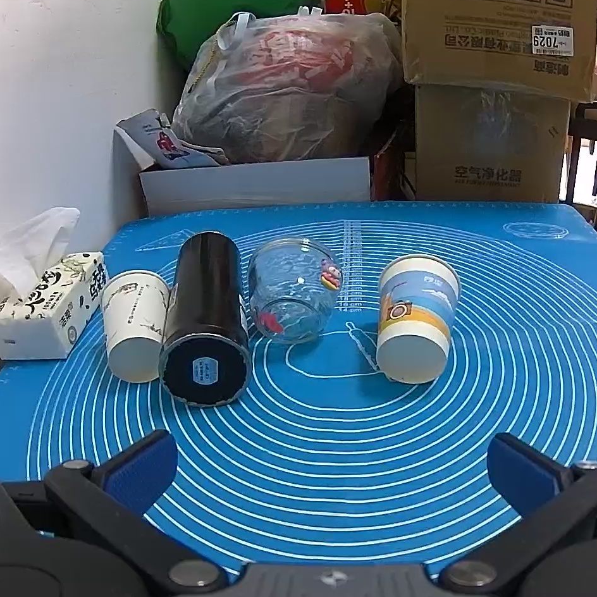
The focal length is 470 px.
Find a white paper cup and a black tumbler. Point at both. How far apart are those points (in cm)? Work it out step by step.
White paper cup: at (419, 288), depth ≈ 34.8 cm
Black tumbler: at (205, 356), depth ≈ 32.1 cm
Difference across the image ≈ 16.1 cm
Depth difference = 34.8 − 32.1 = 2.7 cm
Total distance = √(difference across the image² + depth difference²) = √(16.1² + 2.7²) = 16.3 cm
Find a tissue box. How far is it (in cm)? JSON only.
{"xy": [40, 325], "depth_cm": 37.3}
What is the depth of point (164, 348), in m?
0.31
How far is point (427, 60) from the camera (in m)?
0.53
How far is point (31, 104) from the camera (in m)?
0.42
